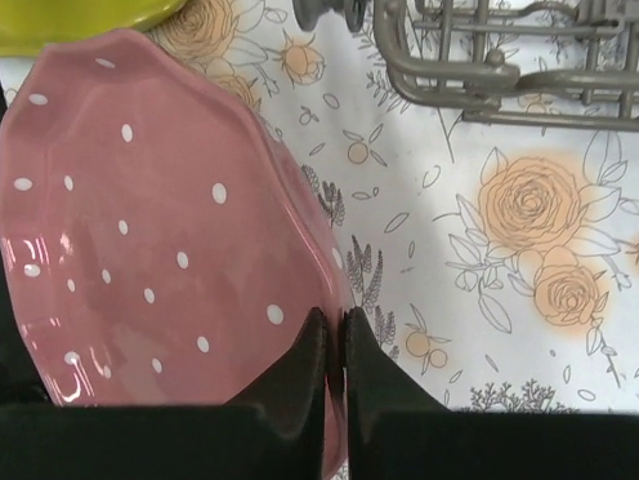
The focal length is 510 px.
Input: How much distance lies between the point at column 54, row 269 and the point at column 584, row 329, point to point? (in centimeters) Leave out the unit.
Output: 23.5
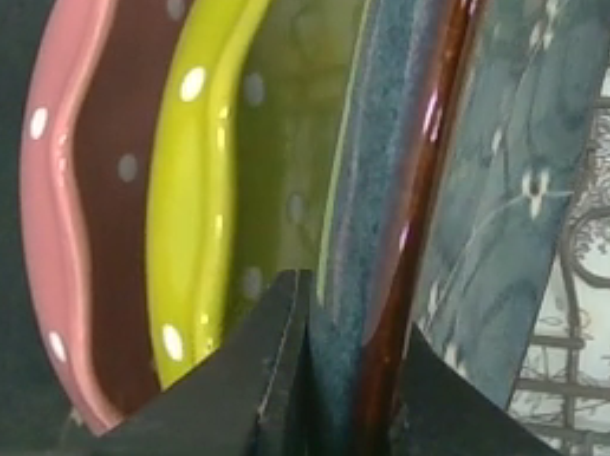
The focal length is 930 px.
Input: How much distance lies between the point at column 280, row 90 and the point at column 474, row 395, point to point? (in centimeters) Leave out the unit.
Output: 11.5
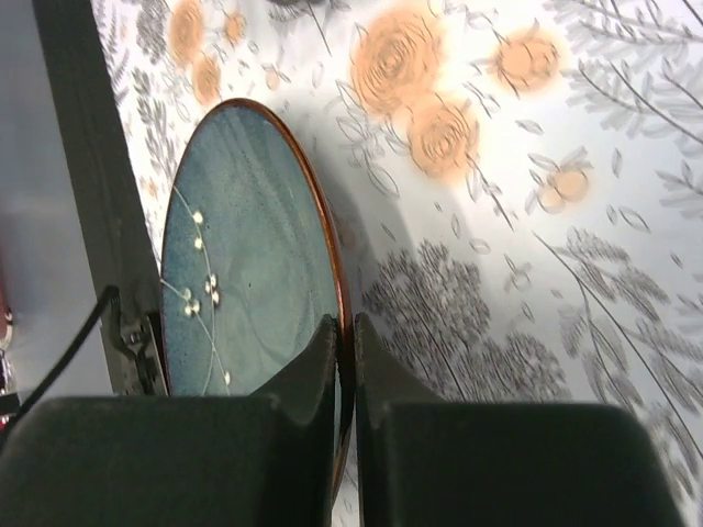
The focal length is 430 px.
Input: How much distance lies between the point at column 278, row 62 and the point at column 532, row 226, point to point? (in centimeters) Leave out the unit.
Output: 15.6
